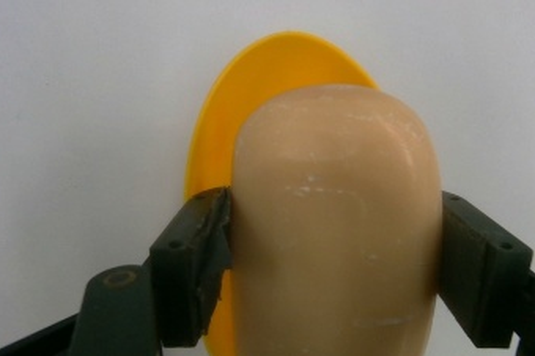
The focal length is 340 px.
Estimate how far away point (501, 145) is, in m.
0.18
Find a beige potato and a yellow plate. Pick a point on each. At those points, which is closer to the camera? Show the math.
Beige potato: at (335, 224), depth ≈ 8.0 cm
Yellow plate: at (287, 51), depth ≈ 15.2 cm
Compare the depths: 8.0 < 15.2
Closer: beige potato
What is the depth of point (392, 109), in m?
0.08
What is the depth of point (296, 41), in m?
0.15
